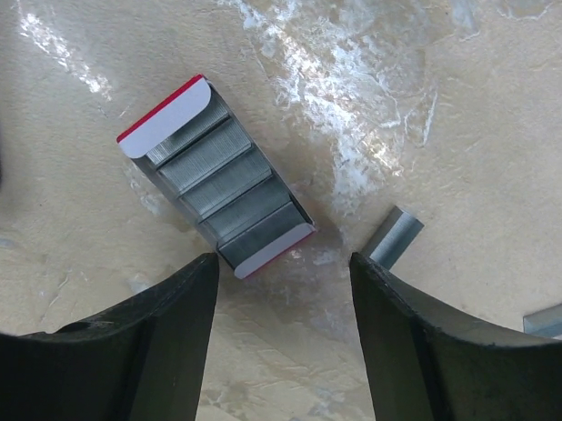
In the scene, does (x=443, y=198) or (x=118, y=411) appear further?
(x=443, y=198)

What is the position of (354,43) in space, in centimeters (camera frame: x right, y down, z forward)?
(2.7, -6.1, 13.0)

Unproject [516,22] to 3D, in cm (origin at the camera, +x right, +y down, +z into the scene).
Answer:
(8.8, -7.0, 13.2)

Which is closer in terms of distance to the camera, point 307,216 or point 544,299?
point 307,216

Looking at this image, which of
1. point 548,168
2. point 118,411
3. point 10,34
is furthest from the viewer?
point 548,168

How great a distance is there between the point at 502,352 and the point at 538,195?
14.8 cm

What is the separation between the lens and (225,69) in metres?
0.129

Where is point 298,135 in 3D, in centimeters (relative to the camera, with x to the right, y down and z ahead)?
(0.7, -2.9, 14.0)

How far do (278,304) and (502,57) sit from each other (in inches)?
5.44

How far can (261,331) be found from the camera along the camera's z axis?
17.2 centimetres

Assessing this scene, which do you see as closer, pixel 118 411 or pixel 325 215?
pixel 118 411

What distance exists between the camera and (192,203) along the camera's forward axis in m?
0.141

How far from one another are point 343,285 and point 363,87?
0.288 feet

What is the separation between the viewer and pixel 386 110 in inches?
5.50

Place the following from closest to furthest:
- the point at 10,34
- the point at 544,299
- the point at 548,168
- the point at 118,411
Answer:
1. the point at 118,411
2. the point at 10,34
3. the point at 548,168
4. the point at 544,299

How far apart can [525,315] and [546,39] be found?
0.438ft

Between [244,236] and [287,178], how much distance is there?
0.029 metres

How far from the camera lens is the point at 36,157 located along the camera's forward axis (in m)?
0.134

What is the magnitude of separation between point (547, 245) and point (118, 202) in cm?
19.8

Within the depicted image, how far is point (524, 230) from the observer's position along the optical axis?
0.165 metres

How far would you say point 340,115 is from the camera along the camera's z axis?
13.9cm

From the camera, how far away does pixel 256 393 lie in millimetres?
186

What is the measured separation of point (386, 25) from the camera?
0.422ft
